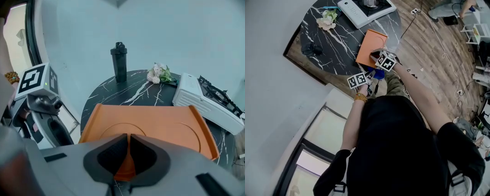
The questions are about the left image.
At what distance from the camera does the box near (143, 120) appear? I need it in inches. 5.0 inches
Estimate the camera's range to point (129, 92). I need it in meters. 0.327 meters
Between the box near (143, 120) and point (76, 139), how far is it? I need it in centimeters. 104.3 centimeters
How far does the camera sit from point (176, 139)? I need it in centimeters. 8.6 centimeters
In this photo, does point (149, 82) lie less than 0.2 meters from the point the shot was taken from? no
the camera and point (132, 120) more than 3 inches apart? yes
